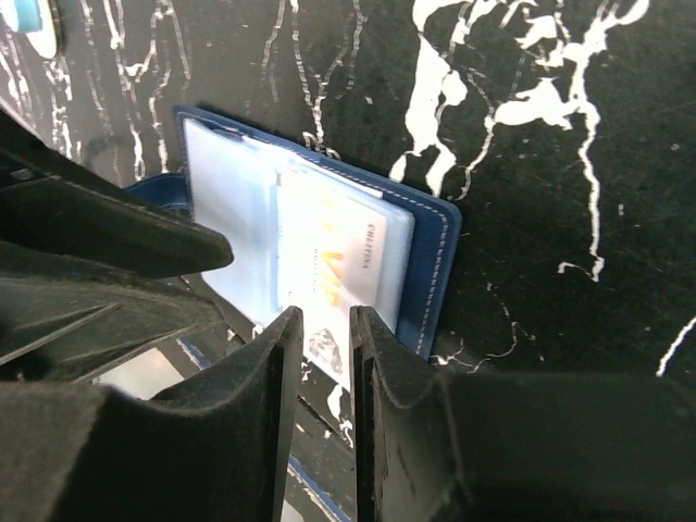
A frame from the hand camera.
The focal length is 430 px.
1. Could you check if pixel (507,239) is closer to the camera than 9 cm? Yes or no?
no
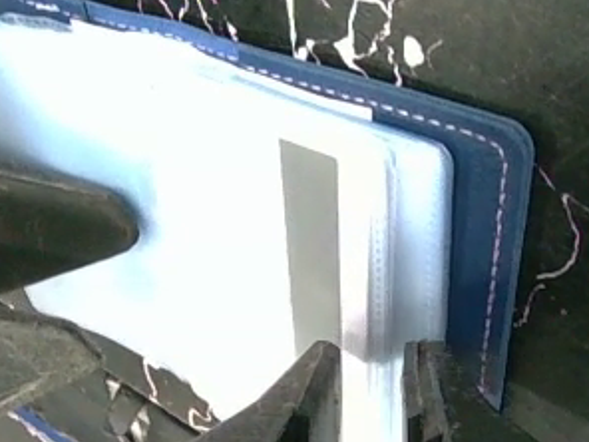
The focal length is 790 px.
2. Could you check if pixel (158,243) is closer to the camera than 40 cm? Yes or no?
yes
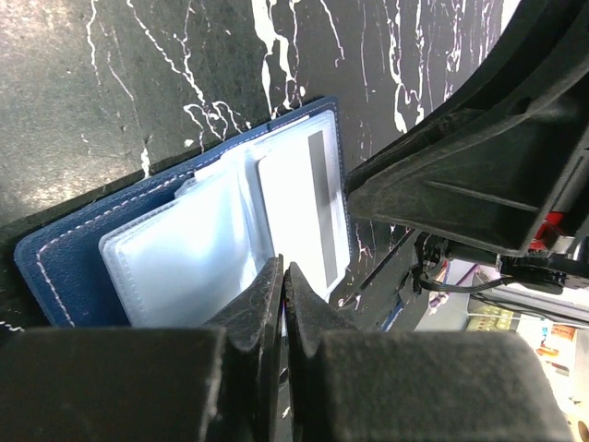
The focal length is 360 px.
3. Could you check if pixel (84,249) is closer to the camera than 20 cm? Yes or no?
yes
